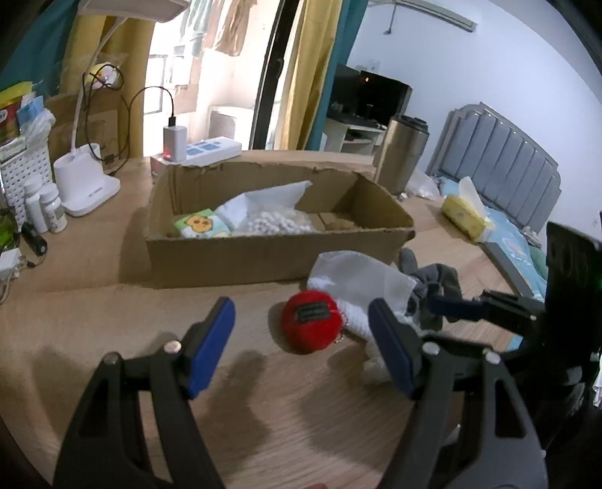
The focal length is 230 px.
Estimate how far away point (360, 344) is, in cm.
18.5
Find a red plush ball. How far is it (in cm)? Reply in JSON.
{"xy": [312, 319], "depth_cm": 16.6}
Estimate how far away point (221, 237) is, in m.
0.153
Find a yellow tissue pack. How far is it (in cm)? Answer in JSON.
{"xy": [456, 209], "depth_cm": 40.7}
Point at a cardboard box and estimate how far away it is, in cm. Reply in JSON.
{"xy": [341, 194], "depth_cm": 31.9}
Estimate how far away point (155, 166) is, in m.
0.326
